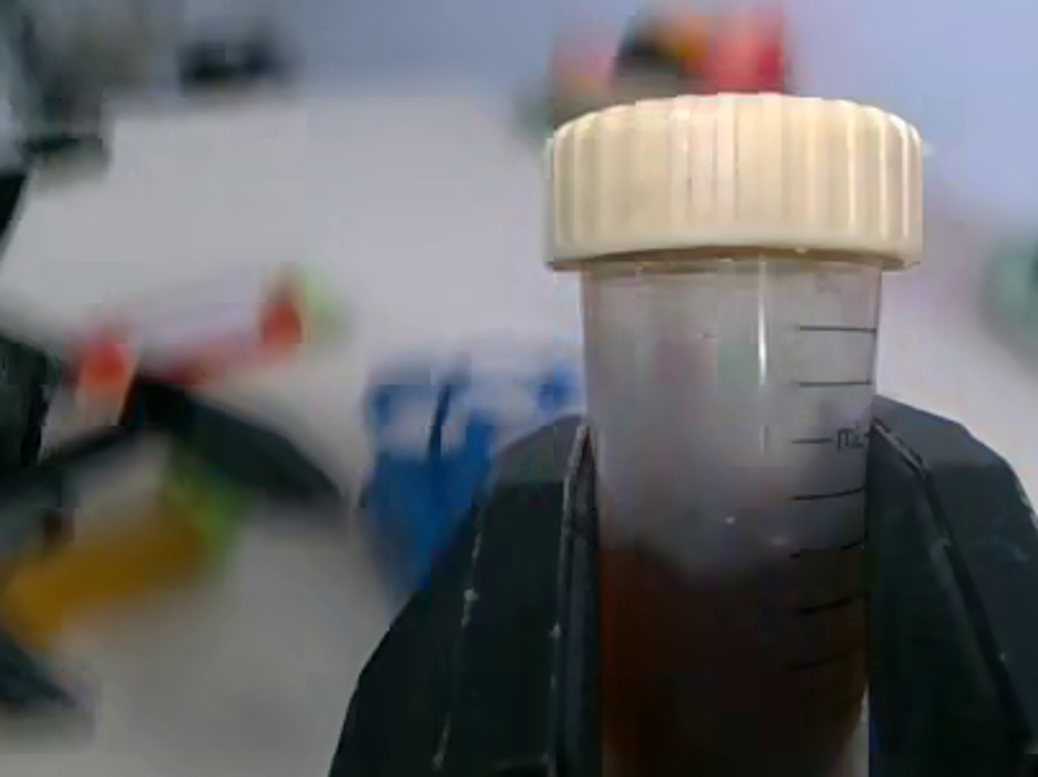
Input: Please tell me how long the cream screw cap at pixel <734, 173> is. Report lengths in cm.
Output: 3.1
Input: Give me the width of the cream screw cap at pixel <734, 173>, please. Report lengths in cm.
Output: 1.2
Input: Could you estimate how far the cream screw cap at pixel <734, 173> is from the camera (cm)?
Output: 7.8
